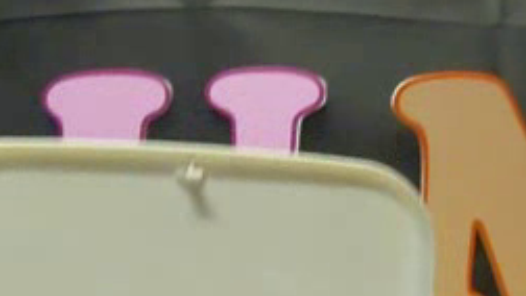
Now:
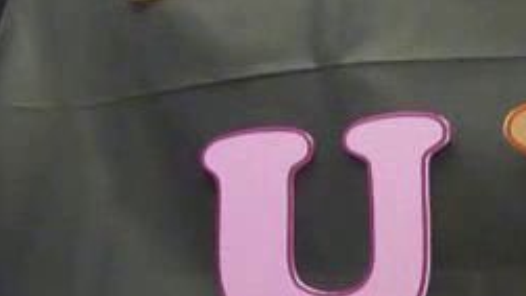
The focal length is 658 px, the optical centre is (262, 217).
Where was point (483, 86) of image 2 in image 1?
[367, 47]
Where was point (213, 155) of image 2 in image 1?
[58, 96]
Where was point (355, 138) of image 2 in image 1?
[220, 91]
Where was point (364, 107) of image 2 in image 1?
[233, 57]
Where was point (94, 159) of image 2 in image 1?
out of view
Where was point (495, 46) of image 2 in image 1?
[384, 5]
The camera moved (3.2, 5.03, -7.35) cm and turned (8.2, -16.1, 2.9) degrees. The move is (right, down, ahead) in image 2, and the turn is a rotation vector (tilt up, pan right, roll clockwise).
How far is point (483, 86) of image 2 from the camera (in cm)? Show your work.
Match in image 1: (367, 47)
Lens distortion: too large to triangulate
Depth: about 69.4 cm
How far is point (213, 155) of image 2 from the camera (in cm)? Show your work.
Match in image 1: (58, 96)
Lens distortion: too large to triangulate
Depth: about 81.0 cm
